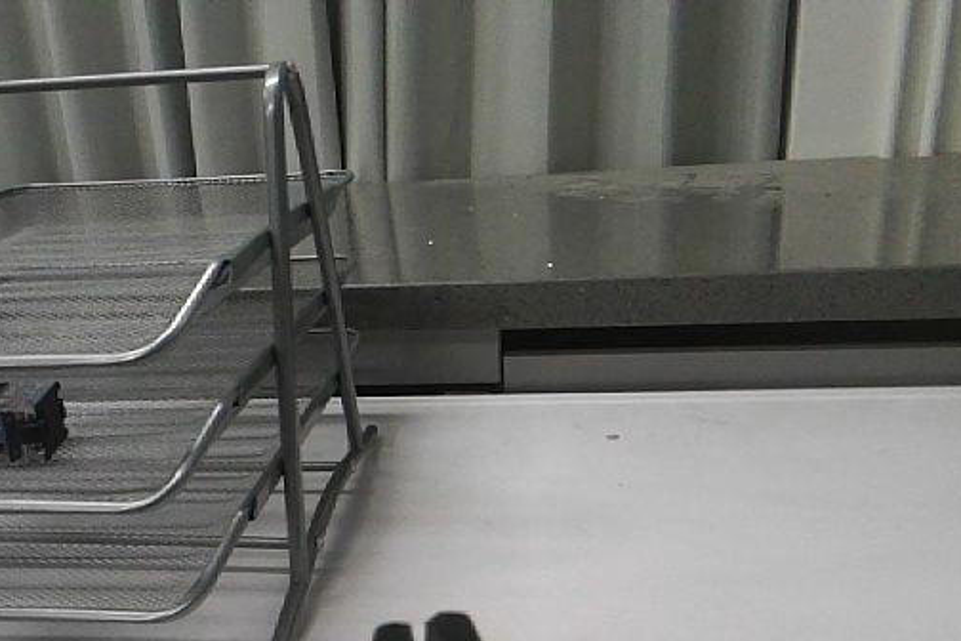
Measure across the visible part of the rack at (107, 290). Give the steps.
Real span: about 27.7 cm
Edge pixels: (92, 77), (92, 620)
Span in the image = 620 - 77 = 543 px
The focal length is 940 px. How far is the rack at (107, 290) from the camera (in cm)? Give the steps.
Distance from the camera = focal length * real span / span in the image = 940 * 27.7 / 543 = 48.0 cm
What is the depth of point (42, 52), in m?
1.292
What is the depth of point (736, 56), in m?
1.165
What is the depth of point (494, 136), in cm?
127.6
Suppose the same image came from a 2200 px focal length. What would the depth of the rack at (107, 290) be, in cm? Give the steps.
Distance from the camera = focal length * real span / span in the image = 2200 * 27.7 / 543 = 112.2 cm
